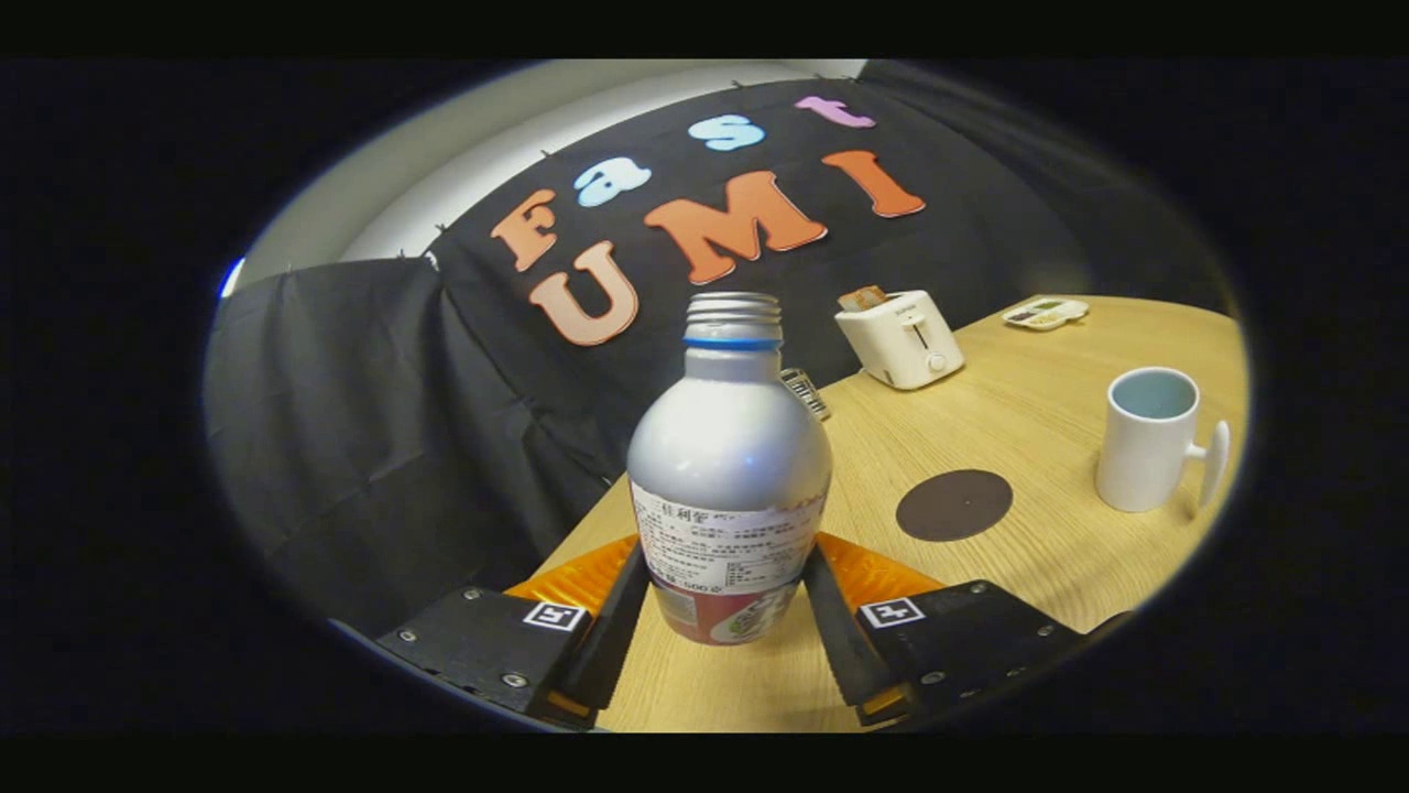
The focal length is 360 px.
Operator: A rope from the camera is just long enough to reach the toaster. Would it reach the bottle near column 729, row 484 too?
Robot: Yes.
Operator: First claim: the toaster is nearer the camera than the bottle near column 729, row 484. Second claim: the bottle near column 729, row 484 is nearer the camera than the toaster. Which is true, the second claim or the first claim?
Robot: The second claim.
